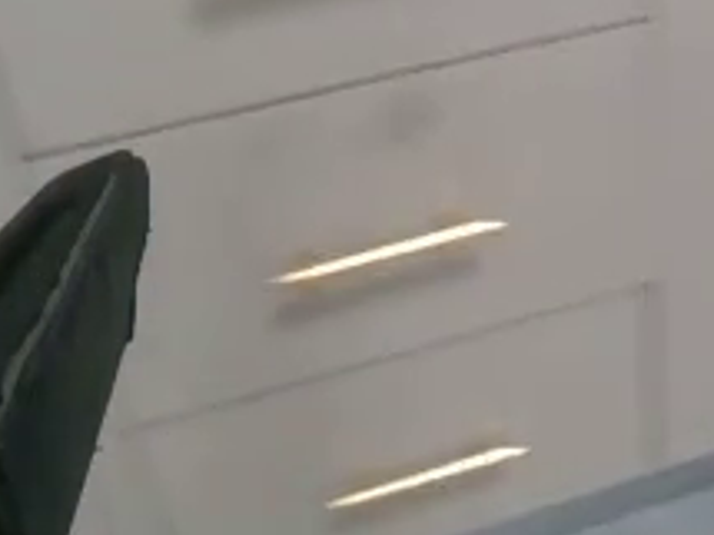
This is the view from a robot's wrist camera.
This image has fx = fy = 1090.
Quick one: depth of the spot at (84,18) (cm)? approx. 60.4 centimetres
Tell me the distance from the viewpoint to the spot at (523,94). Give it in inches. approx. 27.5 inches
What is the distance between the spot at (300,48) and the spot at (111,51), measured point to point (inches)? approx. 4.2 inches
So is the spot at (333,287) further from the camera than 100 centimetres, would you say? no
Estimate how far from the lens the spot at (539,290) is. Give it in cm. approx. 79.9 centimetres
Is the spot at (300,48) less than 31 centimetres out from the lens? no
